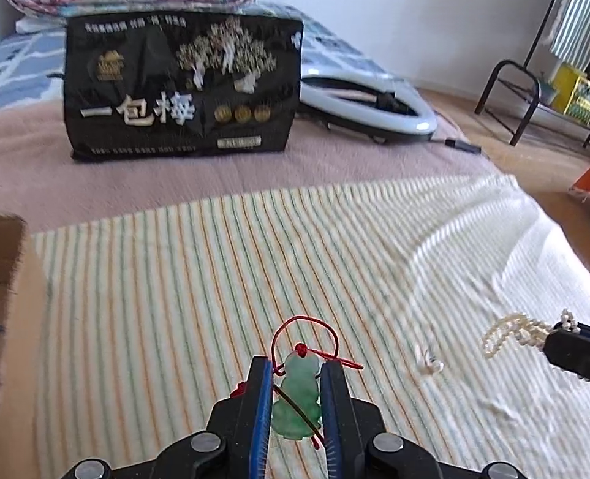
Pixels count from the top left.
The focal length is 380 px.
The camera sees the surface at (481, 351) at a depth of 0.269 m.
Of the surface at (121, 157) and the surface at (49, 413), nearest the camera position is the surface at (49, 413).
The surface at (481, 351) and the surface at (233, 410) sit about 0.249 m from each other.
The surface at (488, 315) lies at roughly 0.298 m from the camera.
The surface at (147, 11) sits 0.290 m from the camera.
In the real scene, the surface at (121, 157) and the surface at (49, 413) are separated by 0.261 m, point to point.
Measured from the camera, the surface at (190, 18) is 0.305 m away.
